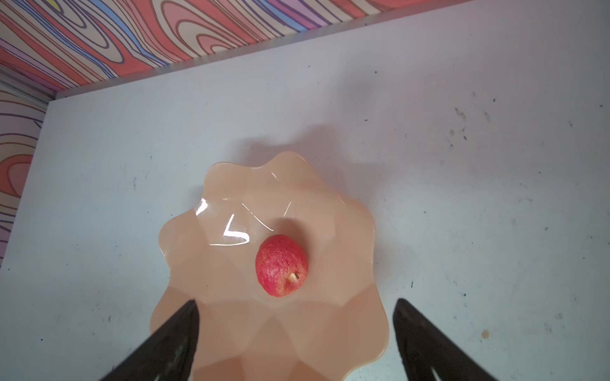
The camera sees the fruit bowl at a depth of 0.232m.
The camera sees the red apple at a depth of 0.231m.
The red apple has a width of 0.057m.
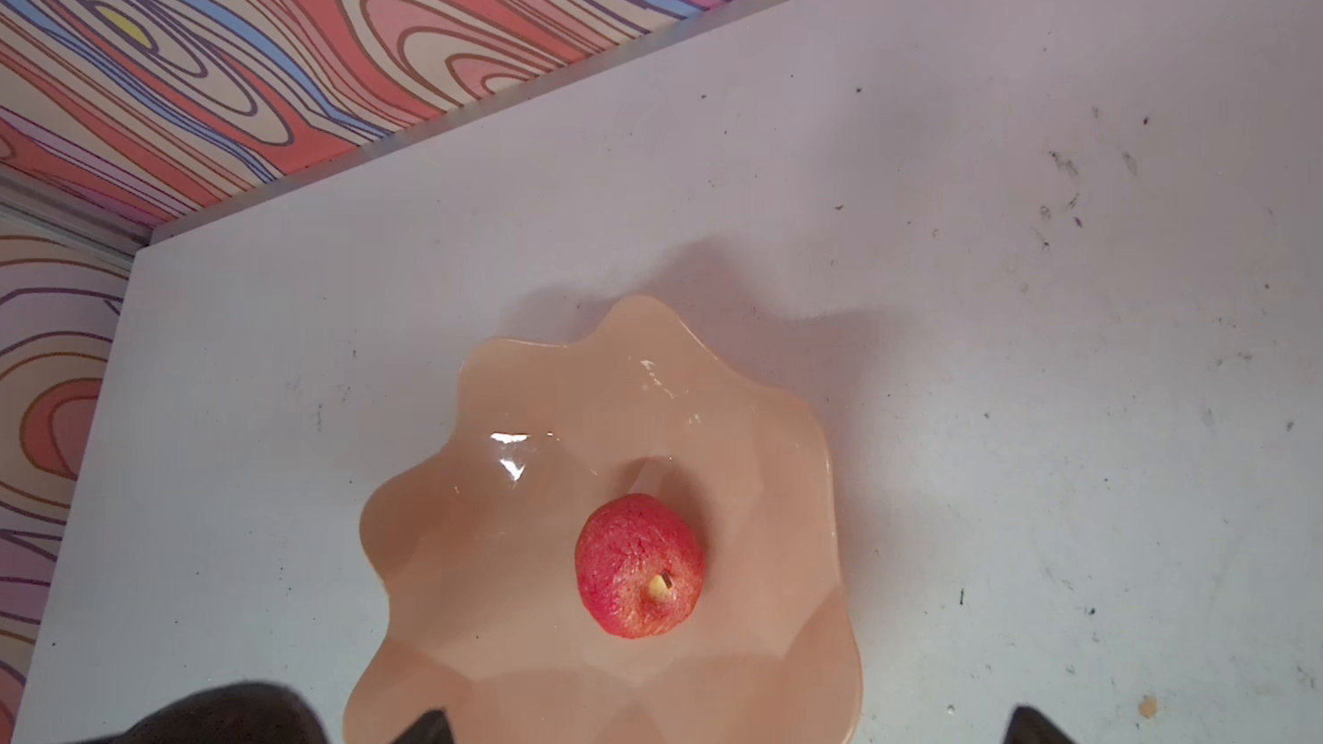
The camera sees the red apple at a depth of 0.271m.
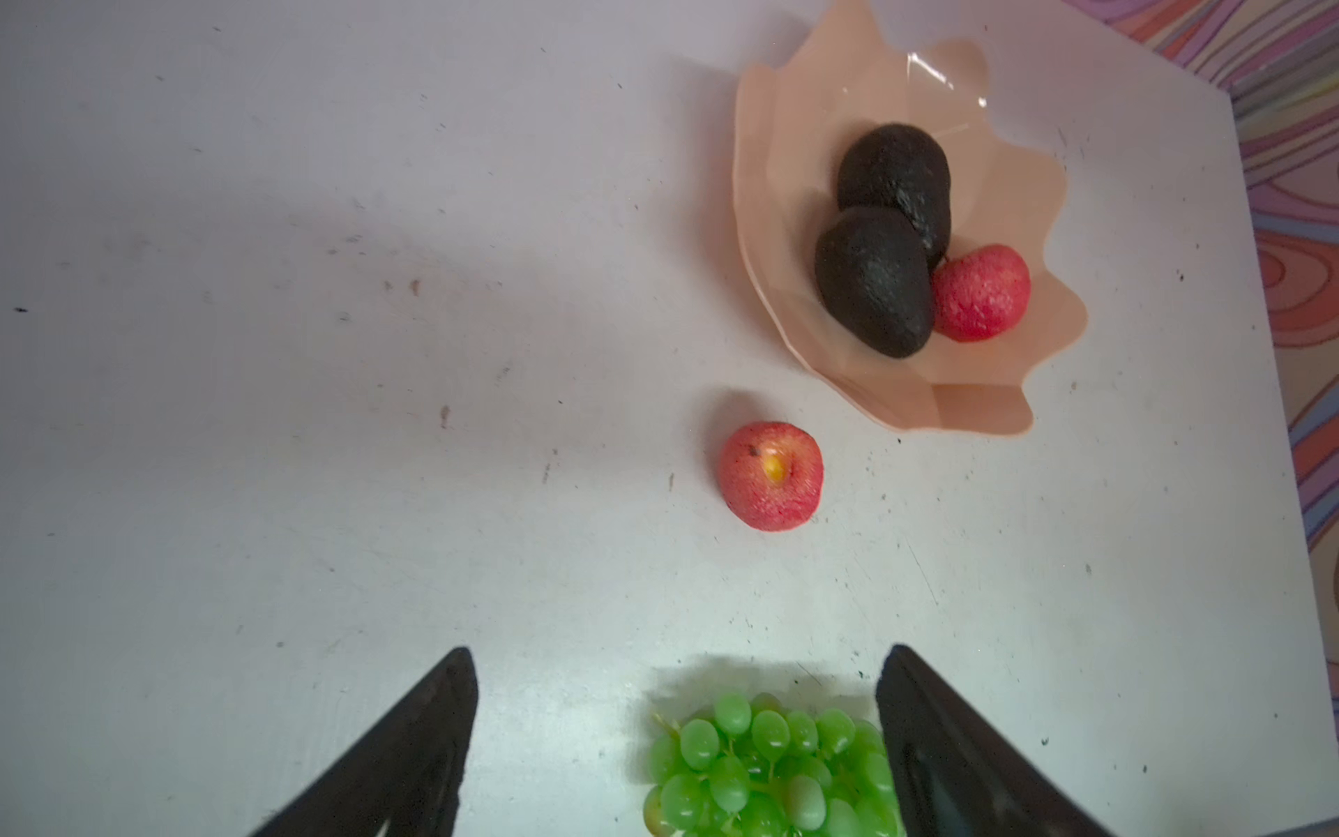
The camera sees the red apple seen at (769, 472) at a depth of 0.237m.
